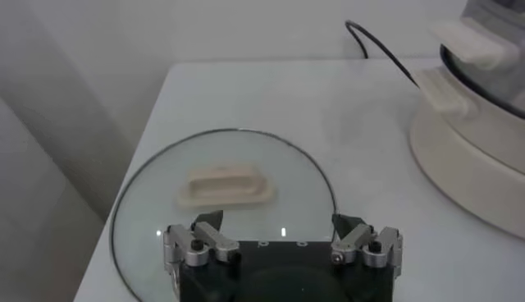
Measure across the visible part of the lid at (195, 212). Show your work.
Actual size ~ 27.5 cm
Edges: (110, 246), (318, 165)
Apparent size = sqrt((318 - 110)**2 + (246 - 165)**2) = 223 px
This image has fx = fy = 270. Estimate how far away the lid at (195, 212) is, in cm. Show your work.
Depth = focal length * actual size / apparent size = 270 * 27.5 / 223 = 33.3 cm
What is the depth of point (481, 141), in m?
0.28
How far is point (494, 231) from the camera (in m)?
0.31
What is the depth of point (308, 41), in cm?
58.5
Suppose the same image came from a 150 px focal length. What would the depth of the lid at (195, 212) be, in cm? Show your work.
Depth = focal length * actual size / apparent size = 150 * 27.5 / 223 = 18.5 cm
